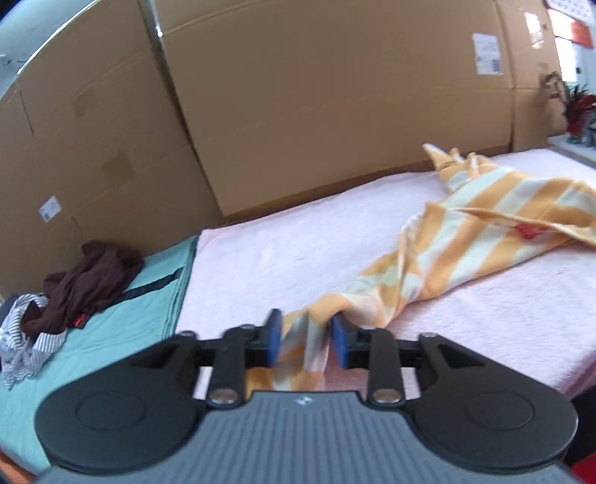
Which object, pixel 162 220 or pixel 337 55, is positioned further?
pixel 162 220

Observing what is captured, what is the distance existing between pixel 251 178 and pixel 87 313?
40.4 centimetres

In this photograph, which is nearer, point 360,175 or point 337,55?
point 337,55

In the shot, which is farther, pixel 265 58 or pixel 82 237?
pixel 82 237

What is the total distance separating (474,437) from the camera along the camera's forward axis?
40 millimetres

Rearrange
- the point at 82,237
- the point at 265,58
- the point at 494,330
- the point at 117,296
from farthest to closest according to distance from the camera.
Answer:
the point at 82,237 > the point at 117,296 > the point at 265,58 > the point at 494,330

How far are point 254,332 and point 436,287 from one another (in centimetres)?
17.9

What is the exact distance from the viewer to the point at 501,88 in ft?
1.359

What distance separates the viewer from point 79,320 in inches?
14.73

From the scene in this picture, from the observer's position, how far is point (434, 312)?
22.1 centimetres

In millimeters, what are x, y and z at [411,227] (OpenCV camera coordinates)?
(92, -18, 236)

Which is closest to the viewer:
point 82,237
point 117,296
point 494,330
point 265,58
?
point 494,330

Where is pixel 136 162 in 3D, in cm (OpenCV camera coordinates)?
(-31.9, -15.7, 42.8)

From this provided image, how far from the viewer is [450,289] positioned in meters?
0.233

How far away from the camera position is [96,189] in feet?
1.417

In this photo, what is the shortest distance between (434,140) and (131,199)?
1.977 feet

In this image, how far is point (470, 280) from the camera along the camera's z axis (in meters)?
0.230

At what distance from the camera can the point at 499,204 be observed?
24.9 centimetres

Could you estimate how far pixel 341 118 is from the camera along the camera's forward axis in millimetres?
428

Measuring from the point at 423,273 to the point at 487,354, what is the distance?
3.39 inches

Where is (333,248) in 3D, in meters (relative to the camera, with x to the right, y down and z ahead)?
(0.032, 0.001, 0.357)

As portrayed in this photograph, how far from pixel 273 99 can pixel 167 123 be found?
0.628 ft

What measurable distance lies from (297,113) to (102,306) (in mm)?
481
